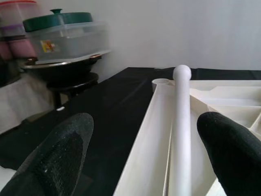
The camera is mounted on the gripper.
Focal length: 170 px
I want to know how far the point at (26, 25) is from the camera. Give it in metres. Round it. 0.70 m
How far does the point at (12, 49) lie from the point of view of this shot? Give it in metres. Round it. 0.90 m
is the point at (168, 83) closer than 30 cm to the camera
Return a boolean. False
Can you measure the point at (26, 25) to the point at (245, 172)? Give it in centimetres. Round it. 86 cm
